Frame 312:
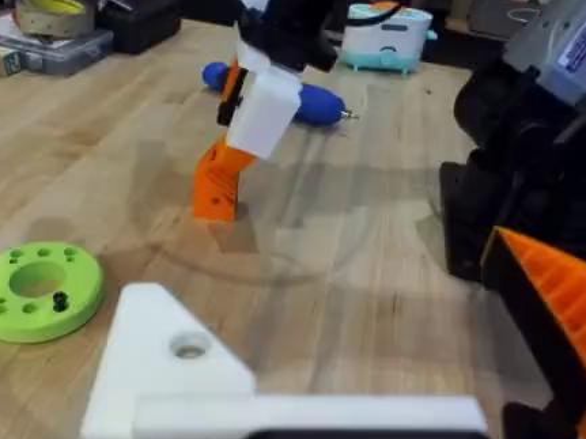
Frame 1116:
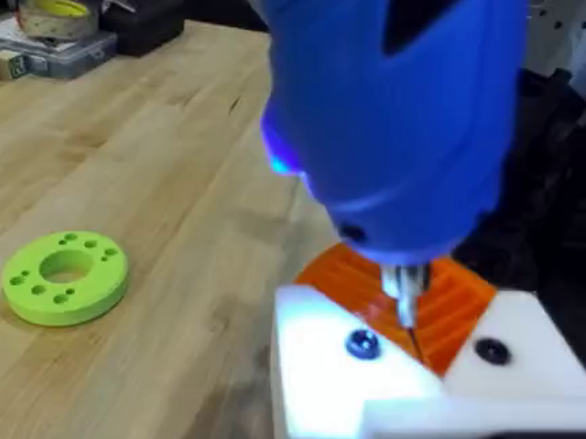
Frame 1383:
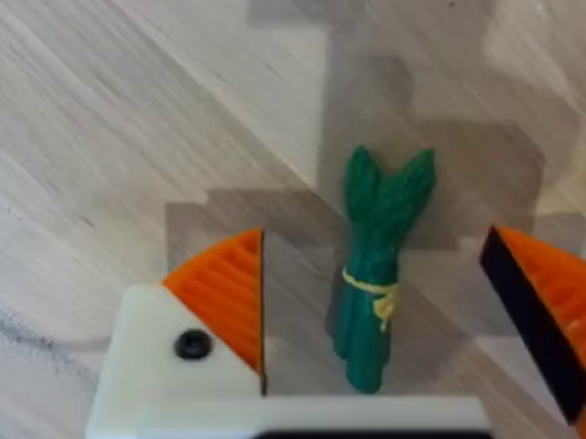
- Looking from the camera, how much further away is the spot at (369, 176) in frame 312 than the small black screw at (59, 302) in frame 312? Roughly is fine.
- My estimate is 24 centimetres.
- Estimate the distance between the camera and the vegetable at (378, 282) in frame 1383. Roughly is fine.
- Roughly 20 centimetres.
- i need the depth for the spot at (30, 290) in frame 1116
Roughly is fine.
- Looks like 33 centimetres.
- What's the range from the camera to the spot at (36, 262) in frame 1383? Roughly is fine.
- Looks like 21 centimetres.
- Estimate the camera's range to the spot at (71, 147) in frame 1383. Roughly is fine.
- I'd estimate 20 centimetres.
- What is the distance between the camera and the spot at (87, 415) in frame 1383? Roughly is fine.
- 24 centimetres or so.
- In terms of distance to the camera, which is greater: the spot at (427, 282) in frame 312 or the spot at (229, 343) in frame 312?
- I think the spot at (427, 282) in frame 312.
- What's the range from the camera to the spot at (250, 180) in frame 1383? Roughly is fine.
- Depth: 21 centimetres.
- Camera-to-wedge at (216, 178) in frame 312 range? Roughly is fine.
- It's about 43 centimetres away.
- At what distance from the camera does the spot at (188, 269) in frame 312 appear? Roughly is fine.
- It's about 40 centimetres away.
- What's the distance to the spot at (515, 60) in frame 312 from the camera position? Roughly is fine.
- I'd say 42 centimetres.
